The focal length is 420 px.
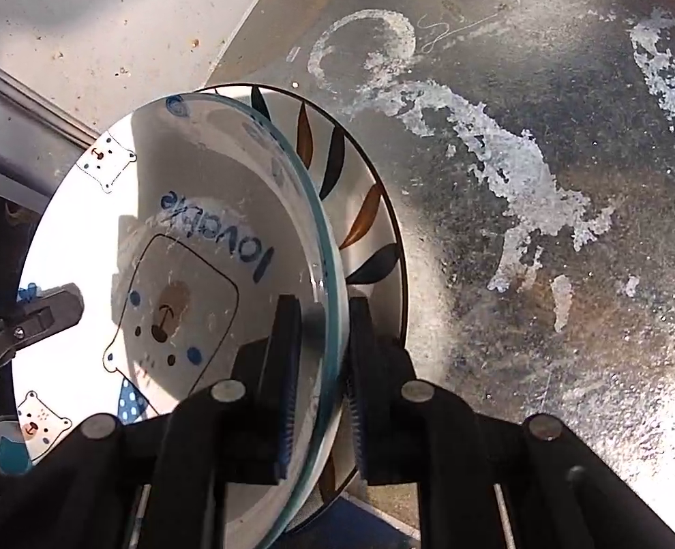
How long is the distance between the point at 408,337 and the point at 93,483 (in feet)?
0.370

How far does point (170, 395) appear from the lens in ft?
0.543

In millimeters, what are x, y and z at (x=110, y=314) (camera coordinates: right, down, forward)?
(-109, 23, 181)

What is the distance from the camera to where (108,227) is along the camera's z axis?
0.591 ft

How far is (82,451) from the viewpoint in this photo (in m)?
0.059

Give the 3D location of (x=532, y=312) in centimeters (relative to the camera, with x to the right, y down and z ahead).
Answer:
(6.5, 1.5, 13.0)

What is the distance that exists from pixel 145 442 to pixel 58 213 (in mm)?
155

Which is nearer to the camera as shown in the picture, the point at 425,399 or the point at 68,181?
the point at 425,399

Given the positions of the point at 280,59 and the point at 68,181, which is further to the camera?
the point at 280,59

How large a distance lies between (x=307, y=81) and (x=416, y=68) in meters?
0.056

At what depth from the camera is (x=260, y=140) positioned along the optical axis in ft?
0.427

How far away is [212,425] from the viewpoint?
0.227 feet

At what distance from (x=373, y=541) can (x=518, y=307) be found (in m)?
0.103

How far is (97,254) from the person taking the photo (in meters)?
0.182

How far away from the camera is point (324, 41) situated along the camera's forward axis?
7.55 inches

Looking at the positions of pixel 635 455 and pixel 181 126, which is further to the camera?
pixel 181 126

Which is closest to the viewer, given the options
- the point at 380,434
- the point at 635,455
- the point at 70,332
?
the point at 380,434

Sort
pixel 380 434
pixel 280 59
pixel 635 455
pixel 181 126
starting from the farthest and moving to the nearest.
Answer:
pixel 280 59 → pixel 181 126 → pixel 635 455 → pixel 380 434

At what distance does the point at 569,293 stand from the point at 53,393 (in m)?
0.225

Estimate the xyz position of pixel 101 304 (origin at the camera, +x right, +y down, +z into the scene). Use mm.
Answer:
(-114, 18, 182)

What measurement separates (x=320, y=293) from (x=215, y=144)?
84 millimetres

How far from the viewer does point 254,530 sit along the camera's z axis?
0.099 meters

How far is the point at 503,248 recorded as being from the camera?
0.138 m
